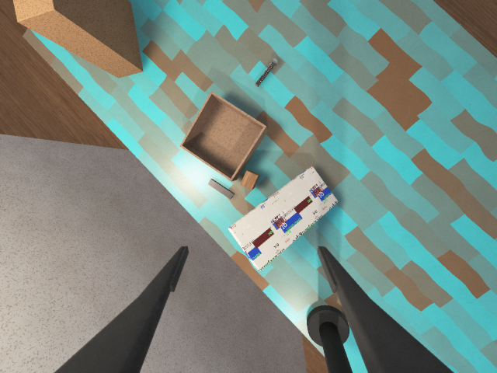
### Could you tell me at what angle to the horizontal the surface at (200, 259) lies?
90°.

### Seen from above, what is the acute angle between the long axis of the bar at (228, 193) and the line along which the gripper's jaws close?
33°.

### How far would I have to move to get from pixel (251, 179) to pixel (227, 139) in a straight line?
12 centimeters.

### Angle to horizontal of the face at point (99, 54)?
90°.

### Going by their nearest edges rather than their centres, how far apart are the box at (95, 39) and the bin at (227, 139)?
20 centimeters.

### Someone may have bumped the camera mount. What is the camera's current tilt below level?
80°.

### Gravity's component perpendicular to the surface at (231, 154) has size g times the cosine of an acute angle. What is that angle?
0°.

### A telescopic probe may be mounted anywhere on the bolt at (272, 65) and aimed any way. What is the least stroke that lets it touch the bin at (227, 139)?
7 centimeters.

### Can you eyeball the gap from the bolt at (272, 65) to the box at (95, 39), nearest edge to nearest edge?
28 centimeters.

